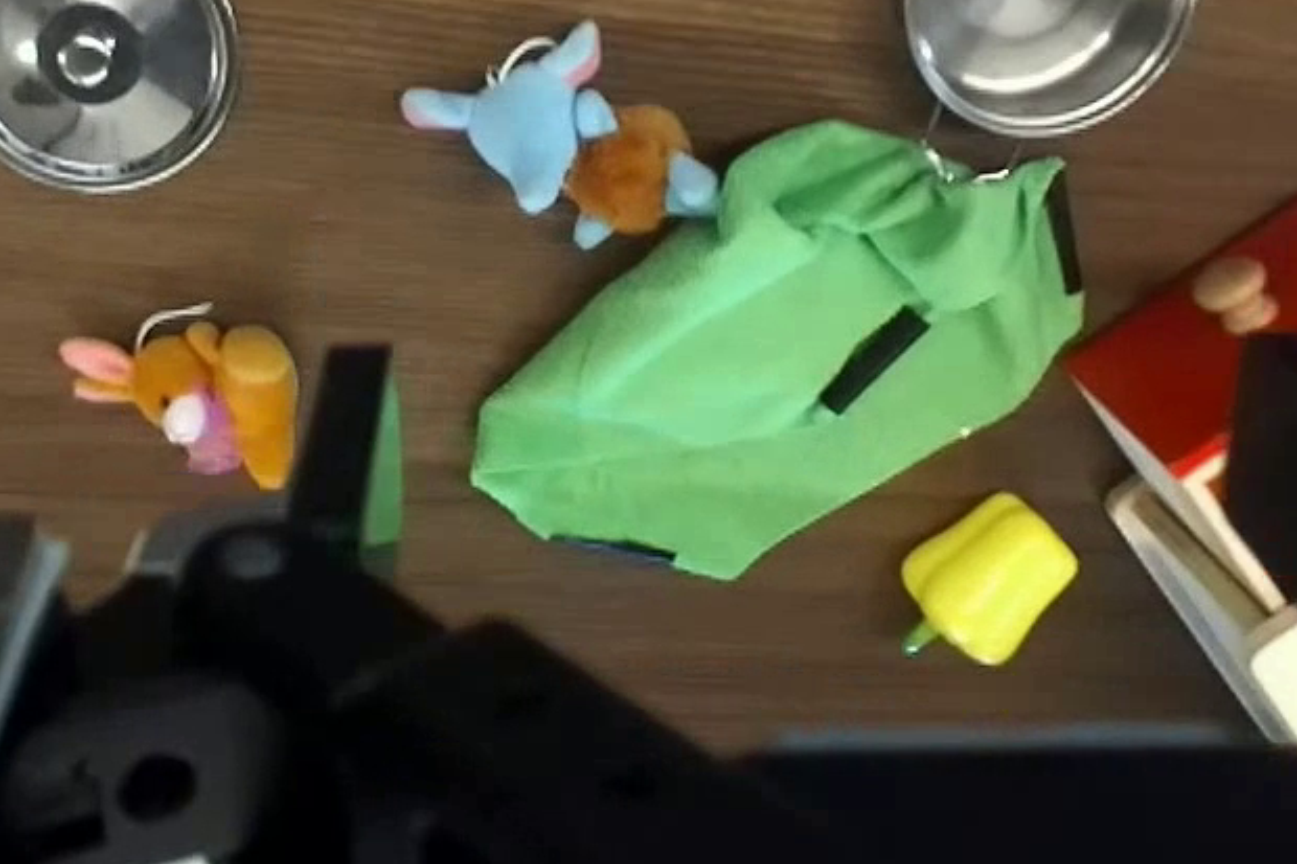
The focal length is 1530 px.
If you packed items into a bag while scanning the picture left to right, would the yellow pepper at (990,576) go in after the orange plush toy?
Yes

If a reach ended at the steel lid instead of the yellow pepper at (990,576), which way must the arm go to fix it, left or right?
Right

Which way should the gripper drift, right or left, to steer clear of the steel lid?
Right

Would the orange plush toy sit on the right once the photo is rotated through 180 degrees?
Yes

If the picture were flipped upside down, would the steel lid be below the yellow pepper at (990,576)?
Yes

